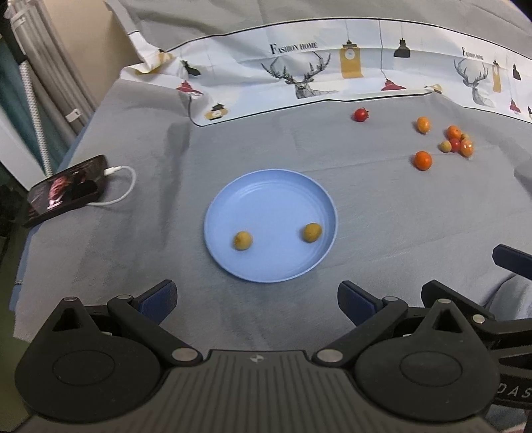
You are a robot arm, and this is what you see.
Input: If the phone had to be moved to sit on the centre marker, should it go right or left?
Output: right
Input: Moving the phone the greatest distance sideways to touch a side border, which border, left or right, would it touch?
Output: right
